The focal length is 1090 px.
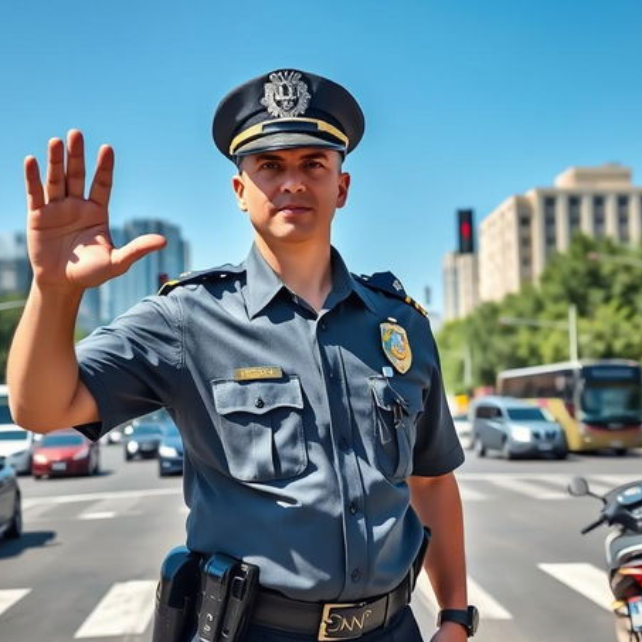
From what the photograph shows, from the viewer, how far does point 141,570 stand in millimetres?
10672

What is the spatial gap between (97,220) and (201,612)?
81 centimetres

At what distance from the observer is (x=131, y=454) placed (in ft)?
125

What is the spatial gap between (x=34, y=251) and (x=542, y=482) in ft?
67.1

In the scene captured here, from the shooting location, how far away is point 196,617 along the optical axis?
2.30 meters

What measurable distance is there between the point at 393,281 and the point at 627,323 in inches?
2523

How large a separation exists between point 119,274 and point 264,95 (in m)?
0.63

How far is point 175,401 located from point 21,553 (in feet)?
35.9

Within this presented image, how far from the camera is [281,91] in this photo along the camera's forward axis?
2.47m

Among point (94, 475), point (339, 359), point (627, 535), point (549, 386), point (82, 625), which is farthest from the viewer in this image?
point (549, 386)

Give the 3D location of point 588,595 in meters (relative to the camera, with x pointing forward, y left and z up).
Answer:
(8.81, -2.21, -2.26)

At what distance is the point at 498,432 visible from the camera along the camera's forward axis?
31.6m

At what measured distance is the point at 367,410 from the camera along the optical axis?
2.33m

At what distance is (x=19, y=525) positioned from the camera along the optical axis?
14248 millimetres

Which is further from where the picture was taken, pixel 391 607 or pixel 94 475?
pixel 94 475

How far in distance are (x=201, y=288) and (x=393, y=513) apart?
0.64 metres

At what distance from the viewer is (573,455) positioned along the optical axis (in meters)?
33.1

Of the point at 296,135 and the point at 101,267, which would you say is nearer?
the point at 101,267

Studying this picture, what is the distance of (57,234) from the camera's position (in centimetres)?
206

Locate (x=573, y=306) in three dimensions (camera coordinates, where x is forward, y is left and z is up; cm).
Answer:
(6435, -1503, 85)

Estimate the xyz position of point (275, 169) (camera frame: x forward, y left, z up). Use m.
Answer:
(2.43, 0.10, 0.34)

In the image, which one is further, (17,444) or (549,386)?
(549,386)

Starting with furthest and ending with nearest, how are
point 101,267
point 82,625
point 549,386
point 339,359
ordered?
point 549,386 > point 82,625 > point 339,359 > point 101,267
